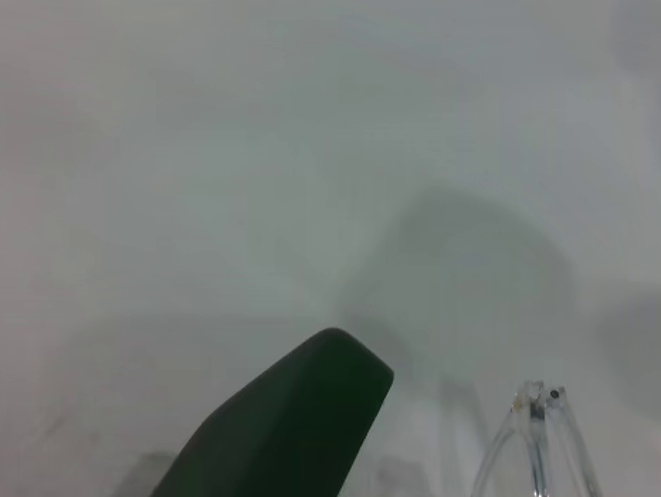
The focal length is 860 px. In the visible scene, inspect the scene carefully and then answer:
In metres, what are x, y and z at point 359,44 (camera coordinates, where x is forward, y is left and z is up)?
(0.374, -0.013, 0.088)

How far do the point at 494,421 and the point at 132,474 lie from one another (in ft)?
0.360

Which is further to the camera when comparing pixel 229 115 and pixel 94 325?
pixel 229 115

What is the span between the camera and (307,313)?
0.890 ft

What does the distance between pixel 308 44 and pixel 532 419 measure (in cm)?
18.2

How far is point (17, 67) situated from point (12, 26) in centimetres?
2.2

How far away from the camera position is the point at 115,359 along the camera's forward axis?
0.241 m

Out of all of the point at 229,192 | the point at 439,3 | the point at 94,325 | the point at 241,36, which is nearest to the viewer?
the point at 94,325

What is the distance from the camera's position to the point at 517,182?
0.344 meters

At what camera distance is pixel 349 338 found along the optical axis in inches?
6.71

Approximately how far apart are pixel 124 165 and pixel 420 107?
0.130 m

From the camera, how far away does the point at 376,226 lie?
0.305 metres

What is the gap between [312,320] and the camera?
270 mm

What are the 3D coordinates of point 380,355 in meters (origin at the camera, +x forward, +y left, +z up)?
(0.269, -0.016, -0.033)

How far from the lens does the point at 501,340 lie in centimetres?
28.8

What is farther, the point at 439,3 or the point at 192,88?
the point at 439,3

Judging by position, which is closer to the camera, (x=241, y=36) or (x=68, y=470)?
(x=68, y=470)

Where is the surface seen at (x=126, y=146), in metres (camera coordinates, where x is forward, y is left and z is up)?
(0.295, 0.069, 0.035)

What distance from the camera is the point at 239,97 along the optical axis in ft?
1.078

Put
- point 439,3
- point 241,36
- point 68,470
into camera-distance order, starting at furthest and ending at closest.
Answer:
point 439,3, point 241,36, point 68,470

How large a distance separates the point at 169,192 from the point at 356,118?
0.090 m

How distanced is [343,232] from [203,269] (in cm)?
5.4

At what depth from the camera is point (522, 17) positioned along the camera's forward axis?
430 millimetres
